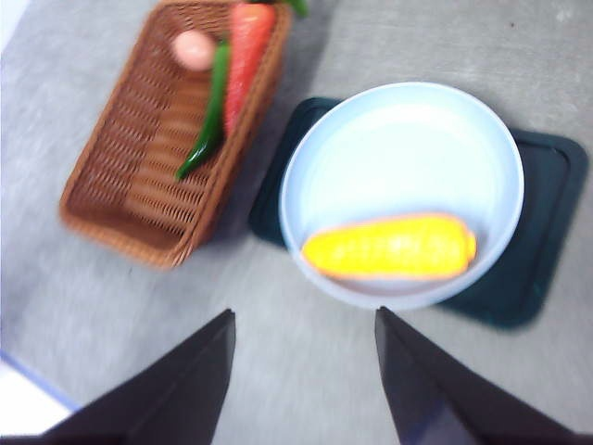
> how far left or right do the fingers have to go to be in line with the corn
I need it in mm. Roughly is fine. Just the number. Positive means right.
+64
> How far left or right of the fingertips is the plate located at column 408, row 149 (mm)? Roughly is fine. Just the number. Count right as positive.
+94
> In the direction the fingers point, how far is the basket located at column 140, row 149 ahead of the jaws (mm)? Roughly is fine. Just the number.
398
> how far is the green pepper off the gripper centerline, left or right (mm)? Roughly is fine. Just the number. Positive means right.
-101
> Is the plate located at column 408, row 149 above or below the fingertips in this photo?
above
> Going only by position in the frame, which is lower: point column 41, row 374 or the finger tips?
point column 41, row 374
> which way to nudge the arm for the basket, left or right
left
